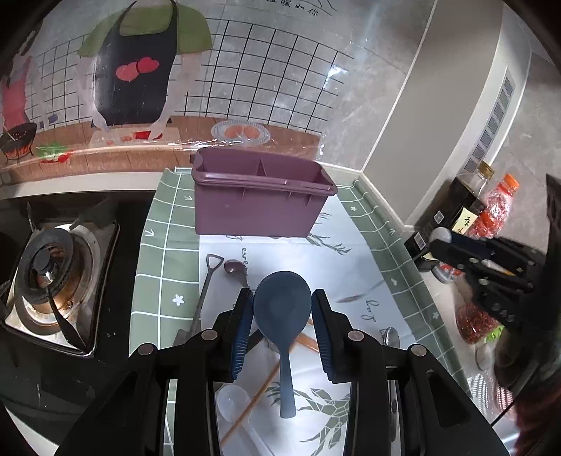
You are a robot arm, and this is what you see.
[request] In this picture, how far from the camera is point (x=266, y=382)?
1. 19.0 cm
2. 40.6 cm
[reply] 1. 19.0 cm
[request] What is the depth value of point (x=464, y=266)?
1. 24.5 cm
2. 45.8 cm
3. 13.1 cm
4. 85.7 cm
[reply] 3. 13.1 cm
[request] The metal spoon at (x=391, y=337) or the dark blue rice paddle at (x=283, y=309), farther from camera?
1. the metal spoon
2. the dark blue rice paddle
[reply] 1. the metal spoon
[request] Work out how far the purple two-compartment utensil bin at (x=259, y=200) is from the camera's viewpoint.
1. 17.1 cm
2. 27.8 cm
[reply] 2. 27.8 cm
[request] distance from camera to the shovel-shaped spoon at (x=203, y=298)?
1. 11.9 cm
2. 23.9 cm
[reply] 2. 23.9 cm
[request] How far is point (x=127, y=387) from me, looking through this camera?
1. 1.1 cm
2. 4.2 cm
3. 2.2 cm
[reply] 2. 4.2 cm
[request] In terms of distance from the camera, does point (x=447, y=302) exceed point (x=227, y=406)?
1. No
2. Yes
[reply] 2. Yes
